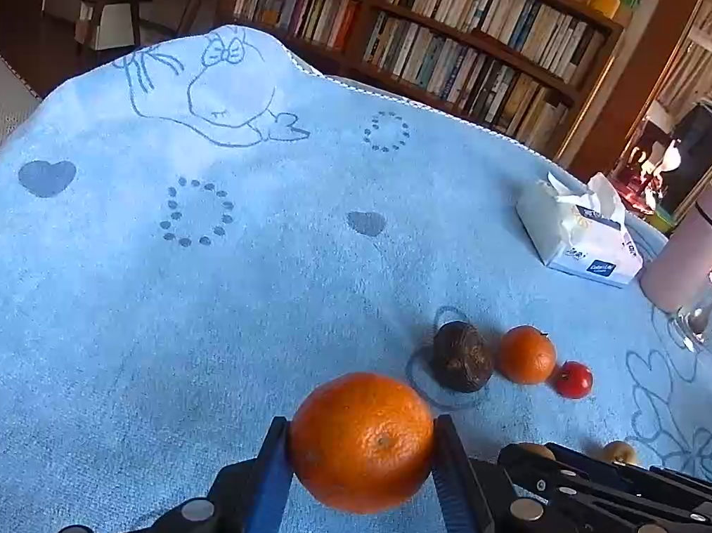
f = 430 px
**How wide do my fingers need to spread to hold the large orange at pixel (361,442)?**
Approximately 4 centimetres.

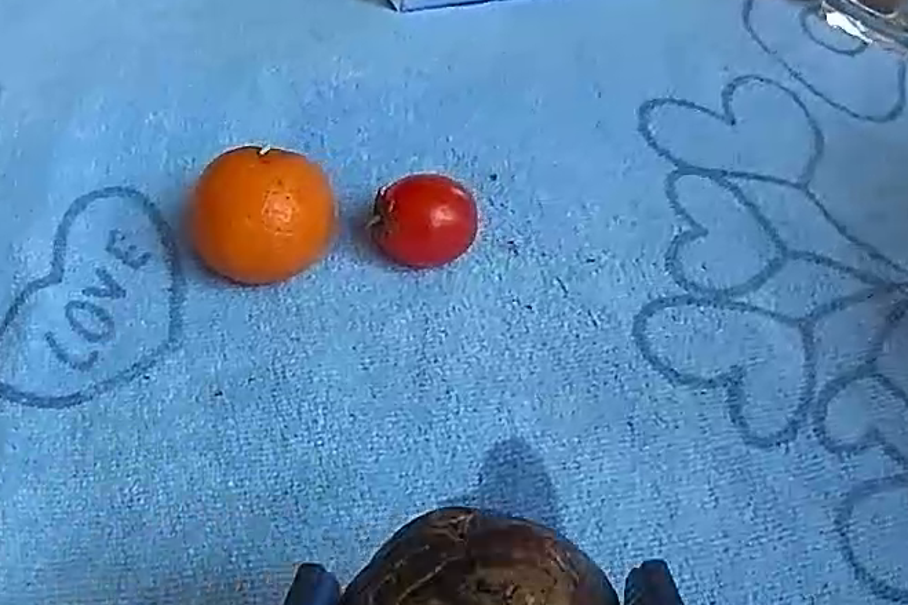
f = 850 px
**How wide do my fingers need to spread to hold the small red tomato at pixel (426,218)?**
Approximately 3 centimetres.

